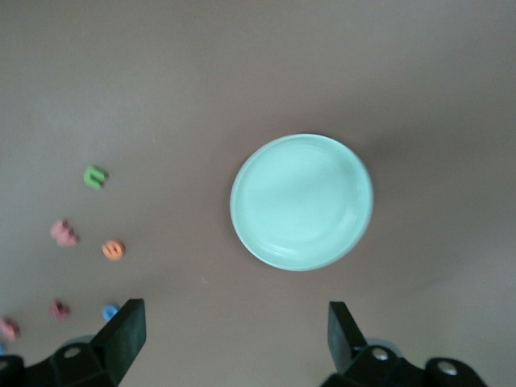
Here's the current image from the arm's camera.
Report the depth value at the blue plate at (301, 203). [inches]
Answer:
About 17.8 in from the camera.
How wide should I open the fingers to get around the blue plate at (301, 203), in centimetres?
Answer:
Close to 19.8 cm.
